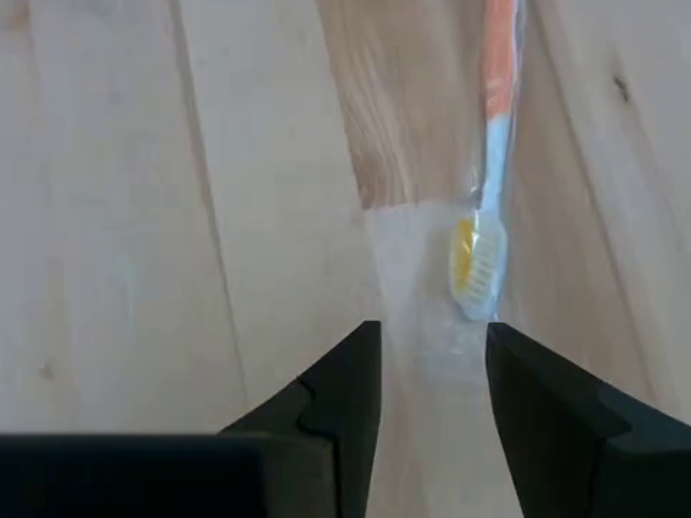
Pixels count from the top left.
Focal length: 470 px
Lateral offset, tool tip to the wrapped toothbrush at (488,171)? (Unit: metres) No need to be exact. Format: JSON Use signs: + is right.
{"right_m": 0.02}

